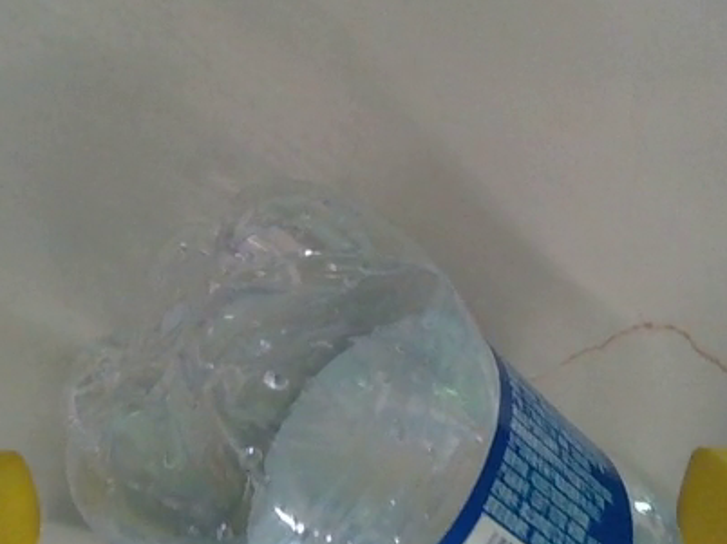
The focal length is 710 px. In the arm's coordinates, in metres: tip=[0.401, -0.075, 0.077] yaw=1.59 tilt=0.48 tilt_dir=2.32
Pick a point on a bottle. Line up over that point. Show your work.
Bottle: at (310, 445)
Where the gripper would land: (336, 462)
Gap right in the image ≈ -0.004 m
Gap up in the image ≈ 0.002 m
Image right, in the arm's axes = (cos(yaw), sin(yaw)) = (cos(1.59), sin(1.59)) = (-0.019, 1.000)
Image up, in the arm's axes = (-sin(yaw), cos(yaw)) = (-1.000, -0.019)
Move = gap right × image right + gap up × image up = -0.004 × (-0.019, 1.000) + 0.002 × (-1.000, -0.019) = (-0.002, -0.004) m
Target = tip + move = (0.401, -0.075) + (-0.002, -0.004) = (0.399, -0.079) m
Length of the move = √((-0.002)² + (-0.004)²) = 0.004 m
Lined up to begin with (within 0.02 m)? 0.004 < 0.02, so yes
